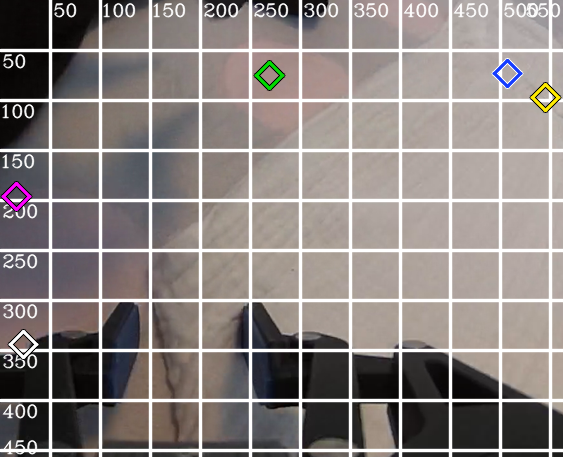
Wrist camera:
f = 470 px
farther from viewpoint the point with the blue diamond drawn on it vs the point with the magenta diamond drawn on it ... the point with the blue diamond drawn on it
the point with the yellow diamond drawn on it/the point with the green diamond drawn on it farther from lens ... the point with the yellow diamond drawn on it
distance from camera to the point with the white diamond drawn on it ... 13.3 cm
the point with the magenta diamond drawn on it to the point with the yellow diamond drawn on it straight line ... 34.8 cm
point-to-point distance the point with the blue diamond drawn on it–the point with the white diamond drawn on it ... 33.7 cm
